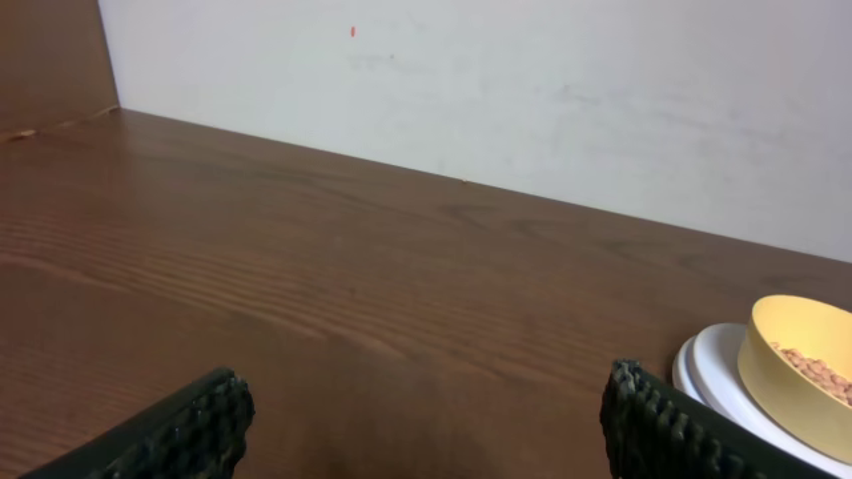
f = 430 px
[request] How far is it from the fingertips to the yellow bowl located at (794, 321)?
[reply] 35.9 centimetres
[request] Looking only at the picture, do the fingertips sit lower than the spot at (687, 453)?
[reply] no
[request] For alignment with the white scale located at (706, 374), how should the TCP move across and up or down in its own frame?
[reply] right by 20.0 centimetres; down by 15.0 centimetres
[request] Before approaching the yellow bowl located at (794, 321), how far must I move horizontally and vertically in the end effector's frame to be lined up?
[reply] right by 27.6 centimetres; down by 12.4 centimetres
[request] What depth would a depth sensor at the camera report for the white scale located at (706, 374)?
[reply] 30.8 centimetres
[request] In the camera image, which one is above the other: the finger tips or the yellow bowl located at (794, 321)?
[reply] the yellow bowl located at (794, 321)
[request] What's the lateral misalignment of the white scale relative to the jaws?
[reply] right by 20.0 centimetres
